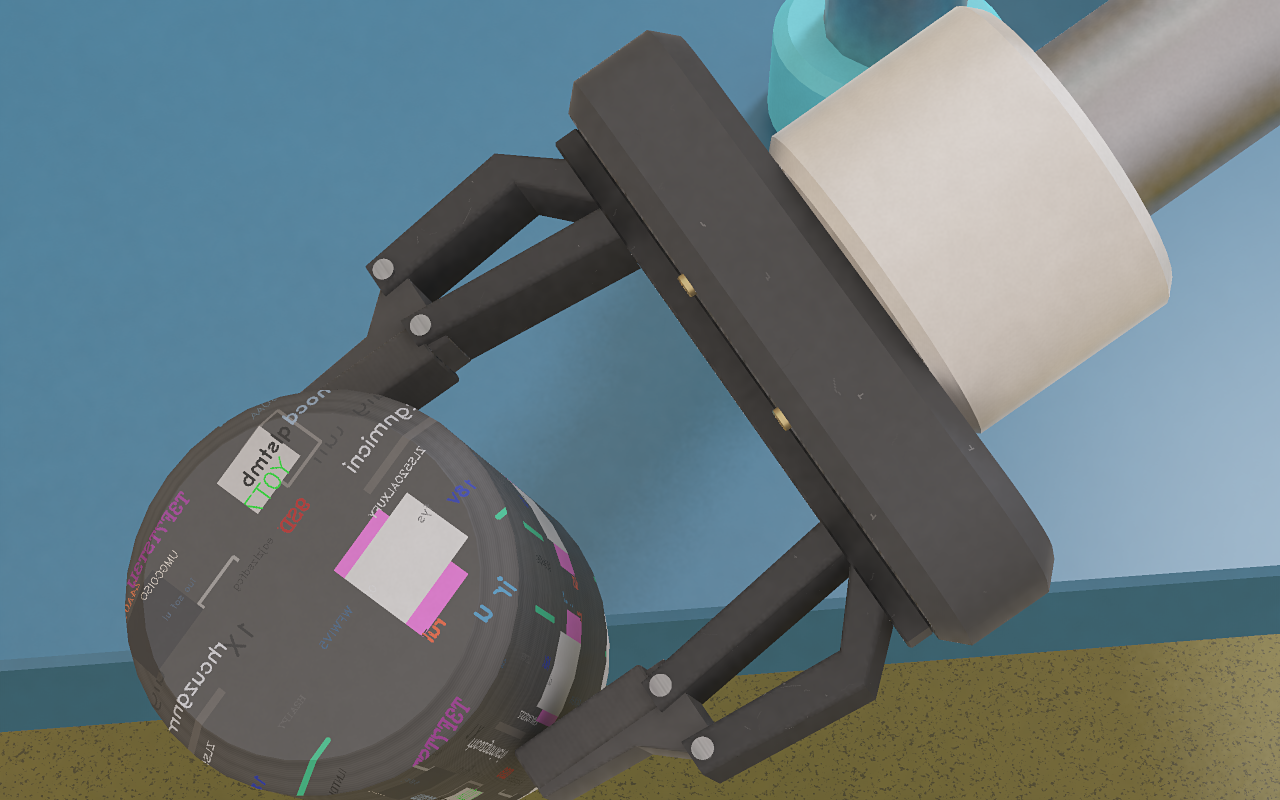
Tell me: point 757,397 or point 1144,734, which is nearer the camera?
Point 757,397, by the look of it.

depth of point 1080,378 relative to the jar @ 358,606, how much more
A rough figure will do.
24 centimetres, approximately.

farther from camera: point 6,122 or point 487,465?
The more distant is point 6,122.

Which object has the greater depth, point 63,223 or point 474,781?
My answer is point 63,223.

